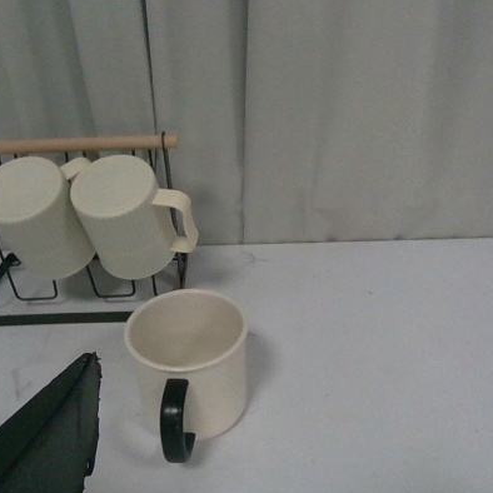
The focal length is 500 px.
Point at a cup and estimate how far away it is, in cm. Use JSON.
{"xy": [185, 337], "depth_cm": 44.1}
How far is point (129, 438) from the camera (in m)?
0.394
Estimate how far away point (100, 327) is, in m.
0.514
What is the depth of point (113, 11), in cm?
46.3
